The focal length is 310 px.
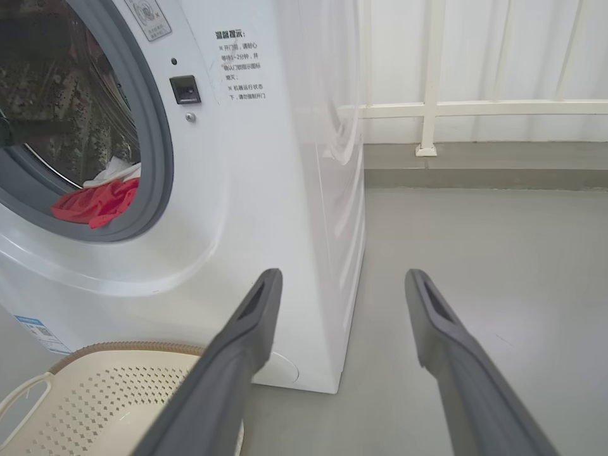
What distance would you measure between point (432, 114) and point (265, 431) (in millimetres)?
1067

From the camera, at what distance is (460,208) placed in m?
0.94

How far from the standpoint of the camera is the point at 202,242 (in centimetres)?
36.7

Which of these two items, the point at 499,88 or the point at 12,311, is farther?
the point at 499,88

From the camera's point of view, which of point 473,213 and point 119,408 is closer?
point 119,408

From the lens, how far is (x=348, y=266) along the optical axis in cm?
54.6

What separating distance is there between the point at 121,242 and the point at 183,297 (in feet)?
0.34

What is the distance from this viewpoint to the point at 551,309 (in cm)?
56.8

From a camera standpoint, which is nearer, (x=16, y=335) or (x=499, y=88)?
(x=16, y=335)

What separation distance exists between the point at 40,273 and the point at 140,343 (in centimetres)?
17.2

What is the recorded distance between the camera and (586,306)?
1.832 feet

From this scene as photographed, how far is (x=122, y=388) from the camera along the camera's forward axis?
1.691 ft

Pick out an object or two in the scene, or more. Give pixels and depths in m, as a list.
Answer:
- white railing (498, 107): 1.004 m
- machine (284, 189): 0.284 m

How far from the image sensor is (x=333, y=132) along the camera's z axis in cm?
39.0

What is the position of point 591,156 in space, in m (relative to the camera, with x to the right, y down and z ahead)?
(0.953, -0.245, 0.954)

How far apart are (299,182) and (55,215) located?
1.130 feet

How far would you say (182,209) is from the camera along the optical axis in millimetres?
353

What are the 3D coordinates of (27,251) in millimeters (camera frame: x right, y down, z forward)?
(-395, 34, 468)
